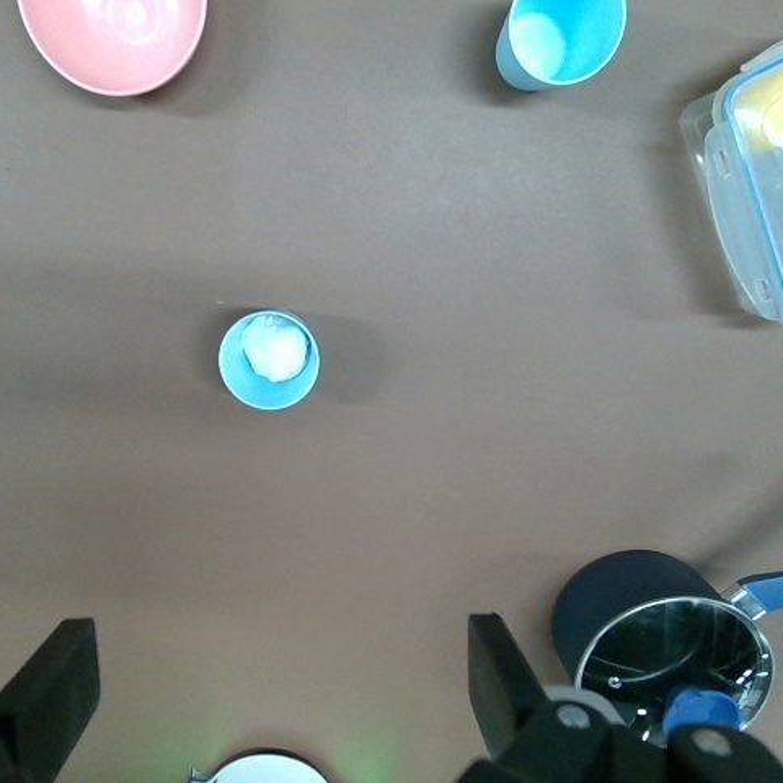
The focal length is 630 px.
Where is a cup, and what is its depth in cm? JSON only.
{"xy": [557, 41], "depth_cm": 48.0}
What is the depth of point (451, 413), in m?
0.57
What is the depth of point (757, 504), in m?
0.58
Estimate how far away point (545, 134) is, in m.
0.50
